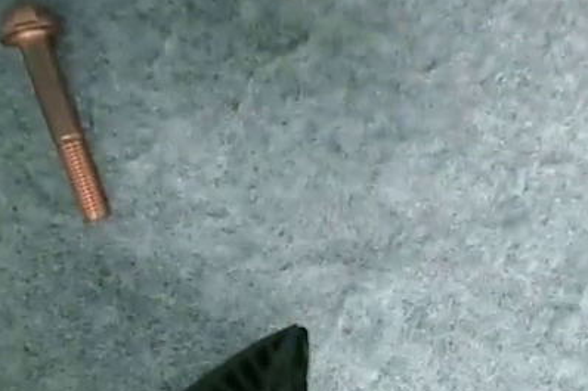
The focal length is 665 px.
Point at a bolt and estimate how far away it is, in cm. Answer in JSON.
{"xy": [54, 111], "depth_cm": 22.2}
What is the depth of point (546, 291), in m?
0.244
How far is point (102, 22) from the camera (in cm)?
22.8
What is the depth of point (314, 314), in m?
0.236
